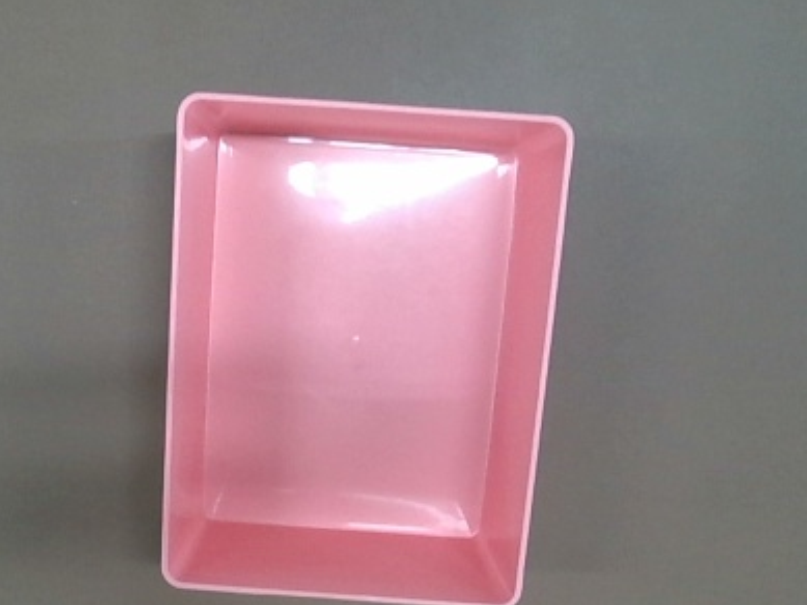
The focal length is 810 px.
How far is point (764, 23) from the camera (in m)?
0.559
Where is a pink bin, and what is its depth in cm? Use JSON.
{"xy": [368, 247], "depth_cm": 59.4}
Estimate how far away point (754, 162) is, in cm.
57.5
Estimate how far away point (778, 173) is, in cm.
57.6
